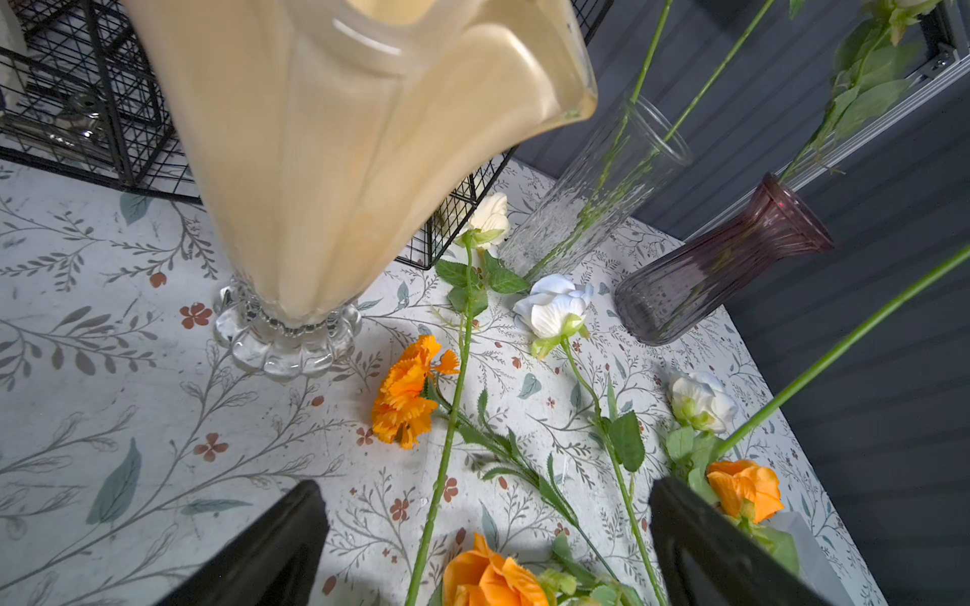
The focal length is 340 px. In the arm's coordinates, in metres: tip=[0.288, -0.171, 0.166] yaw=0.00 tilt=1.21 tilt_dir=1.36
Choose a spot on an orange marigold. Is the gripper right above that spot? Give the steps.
Orange marigold: pixel (402, 411)
Where the gripper would land: (356, 548)
Gap right in the image ≈ 0.006 m
Gap up in the image ≈ 0.066 m
Image right, in the arm's axes = (cos(yaw), sin(yaw)) = (cos(0.00), sin(0.00)) = (1.000, 0.000)
Image up, in the arm's axes = (-sin(yaw), cos(yaw)) = (0.000, 1.000)
Move = gap right × image right + gap up × image up = 0.006 × (1.000, 0.000) + 0.066 × (0.000, 1.000) = (0.006, 0.066) m
New position = tip + move = (0.288, -0.171) + (0.006, 0.066) = (0.294, -0.105) m
Length of the move = √(0.006² + 0.066²) = 0.066 m
Lined up (within 0.02 m)? 0.066 ≥ 0.02, so no
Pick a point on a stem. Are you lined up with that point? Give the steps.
Stem: pixel (466, 344)
Where the gripper would land: (356, 548)
Gap right in the image ≈ 0.052 m
Gap up in the image ≈ 0.132 m
Image right, in the arm's axes = (cos(yaw), sin(yaw)) = (cos(0.00), sin(0.00)) = (1.000, 0.000)
Image up, in the arm's axes = (-sin(yaw), cos(yaw)) = (0.000, 1.000)
Move = gap right × image right + gap up × image up = 0.052 × (1.000, 0.000) + 0.132 × (0.000, 1.000) = (0.052, 0.132) m
New position = tip + move = (0.288, -0.171) + (0.052, 0.132) = (0.340, -0.039) m
Length of the move = √(0.052² + 0.132²) = 0.142 m
Lined up (within 0.02 m)? 0.142 ≥ 0.02, so no
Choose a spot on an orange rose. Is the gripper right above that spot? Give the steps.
Orange rose: pixel (742, 481)
Where the gripper would land: (356, 548)
Gap right in the image ≈ 0.379 m
Gap up in the image ≈ 0.069 m
Image right, in the arm's axes = (cos(yaw), sin(yaw)) = (cos(0.00), sin(0.00)) = (1.000, 0.000)
Image up, in the arm's axes = (-sin(yaw), cos(yaw)) = (0.000, 1.000)
Move = gap right × image right + gap up × image up = 0.379 × (1.000, 0.000) + 0.069 × (0.000, 1.000) = (0.379, 0.069) m
New position = tip + move = (0.288, -0.171) + (0.379, 0.069) = (0.667, -0.102) m
Length of the move = √(0.379² + 0.069²) = 0.385 m
Lined up (within 0.02 m)? 0.385 ≥ 0.02, so no
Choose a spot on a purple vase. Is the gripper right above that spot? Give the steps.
Purple vase: pixel (668, 295)
Where the gripper would land: (356, 548)
Gap right in the image ≈ 0.317 m
Gap up in the image ≈ 0.260 m
Image right, in the arm's axes = (cos(yaw), sin(yaw)) = (cos(0.00), sin(0.00)) = (1.000, 0.000)
Image up, in the arm's axes = (-sin(yaw), cos(yaw)) = (0.000, 1.000)
Move = gap right × image right + gap up × image up = 0.317 × (1.000, 0.000) + 0.260 × (0.000, 1.000) = (0.317, 0.260) m
New position = tip + move = (0.288, -0.171) + (0.317, 0.260) = (0.605, 0.089) m
Length of the move = √(0.317² + 0.260²) = 0.410 m
Lined up (within 0.02 m)? 0.410 ≥ 0.02, so no
